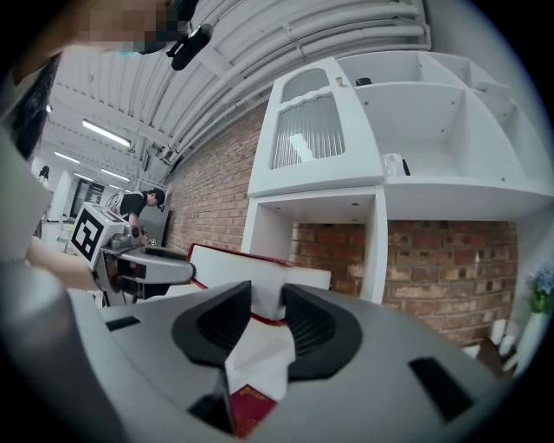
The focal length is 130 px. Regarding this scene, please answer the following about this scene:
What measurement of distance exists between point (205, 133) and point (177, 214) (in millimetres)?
1209

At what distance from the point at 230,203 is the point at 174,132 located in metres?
2.300

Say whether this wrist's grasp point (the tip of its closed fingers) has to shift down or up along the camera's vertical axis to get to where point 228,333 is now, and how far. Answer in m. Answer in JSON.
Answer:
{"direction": "down", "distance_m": 0.023}

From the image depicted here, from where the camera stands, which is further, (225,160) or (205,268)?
(225,160)

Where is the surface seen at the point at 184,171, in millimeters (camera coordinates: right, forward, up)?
(-1455, 1854, 810)

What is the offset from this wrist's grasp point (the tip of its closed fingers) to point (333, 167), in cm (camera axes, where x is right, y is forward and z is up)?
(11.7, 10.8, 14.9)

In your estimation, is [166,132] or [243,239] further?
[166,132]

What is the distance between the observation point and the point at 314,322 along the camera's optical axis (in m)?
0.066

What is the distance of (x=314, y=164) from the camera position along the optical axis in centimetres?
23.8

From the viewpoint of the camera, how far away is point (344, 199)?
0.729ft

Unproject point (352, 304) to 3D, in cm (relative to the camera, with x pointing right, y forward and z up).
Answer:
(4.7, 6.2, -5.0)

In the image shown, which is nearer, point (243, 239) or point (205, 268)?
point (205, 268)

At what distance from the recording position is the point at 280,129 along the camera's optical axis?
334mm

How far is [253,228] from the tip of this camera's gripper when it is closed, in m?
0.210

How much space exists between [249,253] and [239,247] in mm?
471

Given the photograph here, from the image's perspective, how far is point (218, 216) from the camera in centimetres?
93.7

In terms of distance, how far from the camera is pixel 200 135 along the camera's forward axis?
1.480 meters

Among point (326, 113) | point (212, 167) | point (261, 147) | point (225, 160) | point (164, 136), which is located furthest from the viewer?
point (164, 136)

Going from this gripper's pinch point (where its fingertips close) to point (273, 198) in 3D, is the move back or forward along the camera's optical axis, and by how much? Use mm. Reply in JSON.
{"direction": "forward", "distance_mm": 187}

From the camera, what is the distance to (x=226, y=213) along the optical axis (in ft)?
2.918

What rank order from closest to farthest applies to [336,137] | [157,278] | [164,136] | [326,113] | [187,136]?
[157,278]
[336,137]
[326,113]
[187,136]
[164,136]

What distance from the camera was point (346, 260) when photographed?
16.82 inches

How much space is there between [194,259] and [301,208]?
24.7 centimetres

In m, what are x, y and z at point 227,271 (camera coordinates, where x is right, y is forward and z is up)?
(-0.046, 0.123, -0.051)

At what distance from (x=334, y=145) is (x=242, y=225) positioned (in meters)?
0.642

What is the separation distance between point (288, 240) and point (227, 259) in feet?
1.140

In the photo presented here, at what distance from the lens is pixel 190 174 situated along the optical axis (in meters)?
1.613
